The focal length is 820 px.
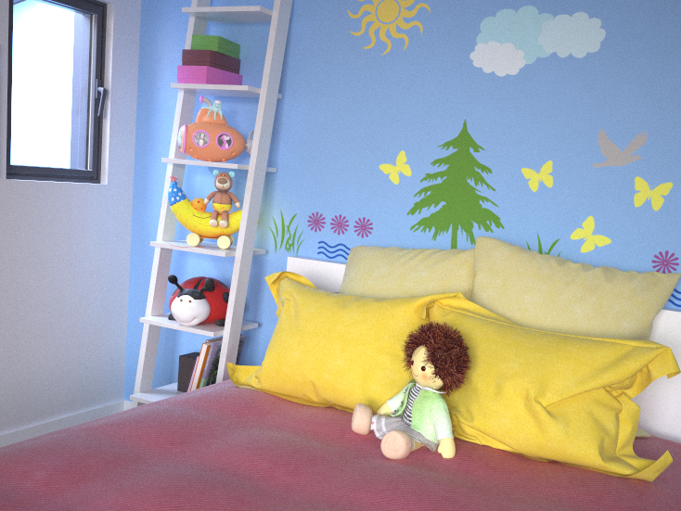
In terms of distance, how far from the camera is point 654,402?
2451 mm

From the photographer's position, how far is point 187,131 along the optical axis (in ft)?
9.76

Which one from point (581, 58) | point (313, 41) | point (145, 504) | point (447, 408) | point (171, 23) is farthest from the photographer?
point (171, 23)

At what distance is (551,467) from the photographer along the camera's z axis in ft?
6.37

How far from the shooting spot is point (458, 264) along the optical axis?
2548 millimetres

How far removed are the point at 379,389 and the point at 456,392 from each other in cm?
21

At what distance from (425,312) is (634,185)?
0.82 metres

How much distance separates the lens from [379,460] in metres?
1.90

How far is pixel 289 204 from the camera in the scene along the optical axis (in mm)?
3113

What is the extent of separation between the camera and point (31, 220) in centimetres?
300

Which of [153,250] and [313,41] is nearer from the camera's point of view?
[313,41]

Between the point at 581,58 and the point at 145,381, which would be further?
the point at 145,381

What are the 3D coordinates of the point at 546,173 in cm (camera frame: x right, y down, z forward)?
(66, -26, 267)

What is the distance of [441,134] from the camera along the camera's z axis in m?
2.83

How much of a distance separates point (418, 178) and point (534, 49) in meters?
0.55

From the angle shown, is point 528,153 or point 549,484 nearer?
point 549,484

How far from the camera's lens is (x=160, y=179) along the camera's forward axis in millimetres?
3388

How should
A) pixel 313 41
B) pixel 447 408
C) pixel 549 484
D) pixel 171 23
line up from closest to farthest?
pixel 549 484 < pixel 447 408 < pixel 313 41 < pixel 171 23

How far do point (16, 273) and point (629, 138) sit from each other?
6.99 ft

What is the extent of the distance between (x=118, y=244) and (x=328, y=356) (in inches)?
58.8

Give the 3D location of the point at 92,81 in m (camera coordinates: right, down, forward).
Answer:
(-0.97, -0.68, 3.27)

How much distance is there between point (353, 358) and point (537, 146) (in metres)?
0.97

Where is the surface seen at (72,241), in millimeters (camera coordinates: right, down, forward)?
(-1036, -52, 3188)
